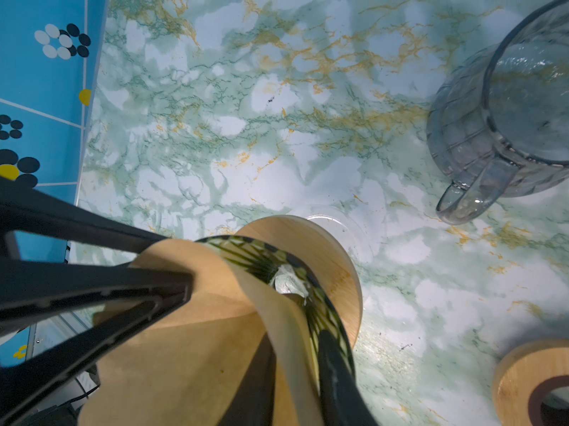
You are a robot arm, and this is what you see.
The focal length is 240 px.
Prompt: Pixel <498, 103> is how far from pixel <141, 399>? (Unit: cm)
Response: 30.4 centimetres.

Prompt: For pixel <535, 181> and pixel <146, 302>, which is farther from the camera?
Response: Pixel <535, 181>.

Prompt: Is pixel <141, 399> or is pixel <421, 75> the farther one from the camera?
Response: Pixel <421, 75>.

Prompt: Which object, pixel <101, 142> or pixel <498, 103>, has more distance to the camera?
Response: Pixel <101, 142>.

